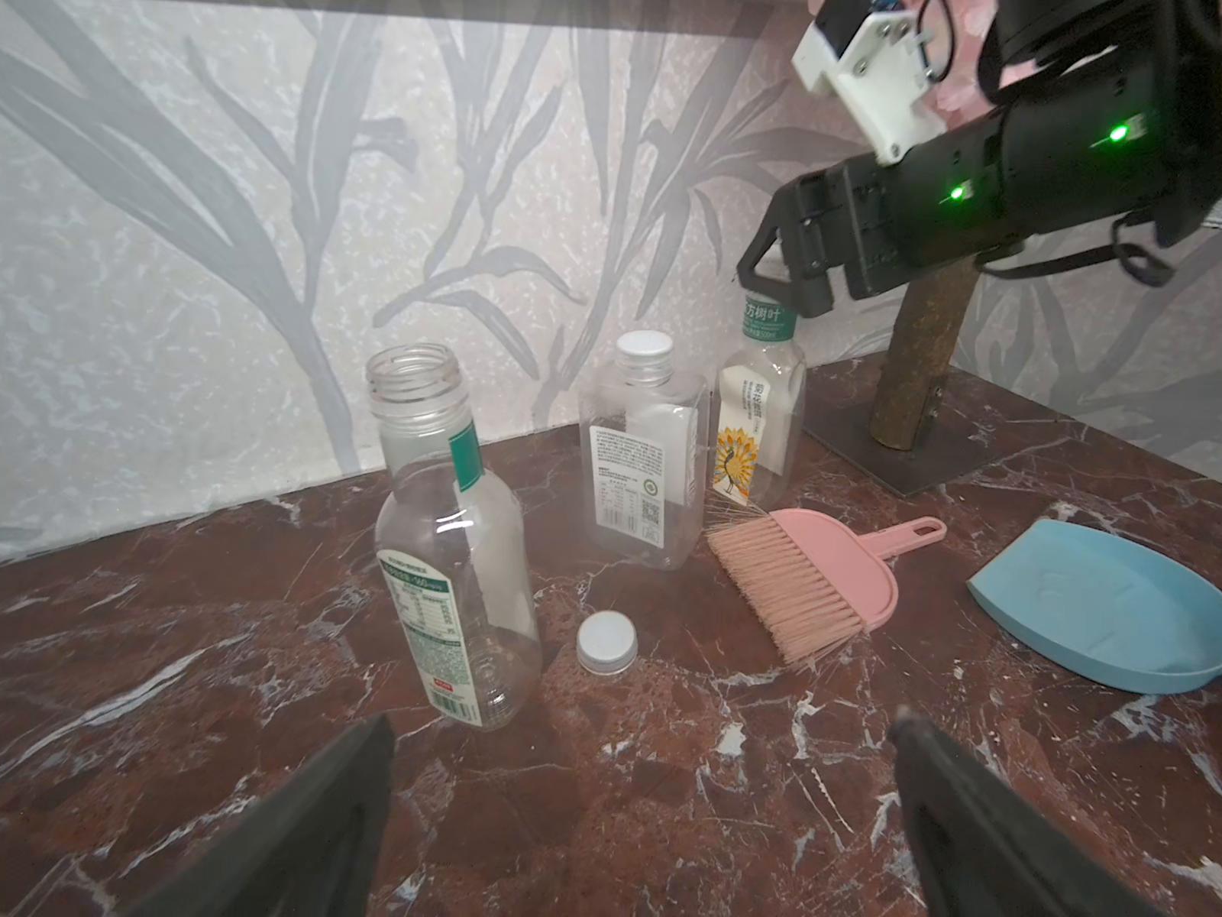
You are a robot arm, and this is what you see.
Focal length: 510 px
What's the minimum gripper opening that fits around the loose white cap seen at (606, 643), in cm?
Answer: 4.0
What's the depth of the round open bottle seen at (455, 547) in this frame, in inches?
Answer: 9.3
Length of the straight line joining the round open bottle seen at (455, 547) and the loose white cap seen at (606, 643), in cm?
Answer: 13.9
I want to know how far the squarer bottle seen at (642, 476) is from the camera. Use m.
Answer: 0.367
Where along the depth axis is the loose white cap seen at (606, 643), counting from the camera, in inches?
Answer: 13.2
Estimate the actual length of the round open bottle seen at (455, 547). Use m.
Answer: 0.198
